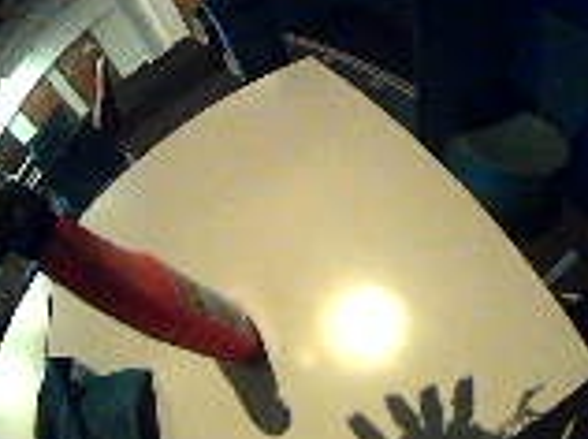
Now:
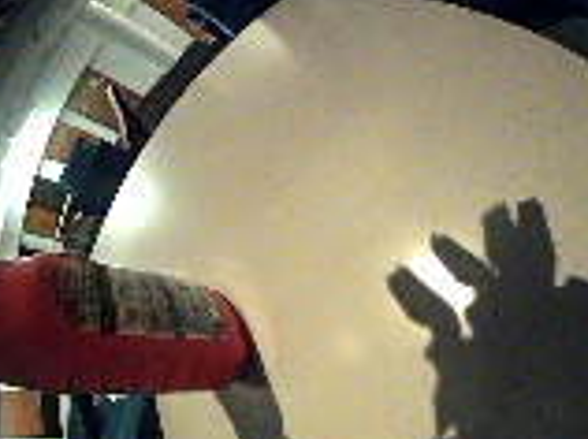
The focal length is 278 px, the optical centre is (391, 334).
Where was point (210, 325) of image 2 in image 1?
[243, 328]
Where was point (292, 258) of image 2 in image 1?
[294, 298]
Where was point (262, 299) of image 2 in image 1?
[270, 318]
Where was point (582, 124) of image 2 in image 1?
[460, 251]
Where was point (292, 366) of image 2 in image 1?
[288, 359]
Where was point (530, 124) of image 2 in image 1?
[433, 249]
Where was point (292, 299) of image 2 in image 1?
[292, 321]
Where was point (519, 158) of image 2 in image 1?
[422, 268]
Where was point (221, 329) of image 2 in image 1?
[248, 331]
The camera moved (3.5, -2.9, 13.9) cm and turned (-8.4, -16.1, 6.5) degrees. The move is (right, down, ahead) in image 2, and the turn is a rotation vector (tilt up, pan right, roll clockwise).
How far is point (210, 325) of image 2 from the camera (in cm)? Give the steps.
Match in image 1: (243, 328)
Lens distortion: too large to triangulate
Depth ≈ 14.8 cm
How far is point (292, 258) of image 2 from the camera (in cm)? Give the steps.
Match in image 1: (294, 298)
Lens distortion: small
Corrected for the turn = (294, 298) rotated by (8.4, 16.1, -6.5) degrees = (369, 265)
Disparity in x = 369 - 292 = 77 px
Pixels from centre = 369 - 391 = -22 px
Depth = (focal length · move right - pixels from centre · move ahead) / disparity = (278 · 3.5 - (-22) · 13.9) / 77 = (973 - (-305.8)) / 77 = 1278.8 / 77 = 16.6 cm
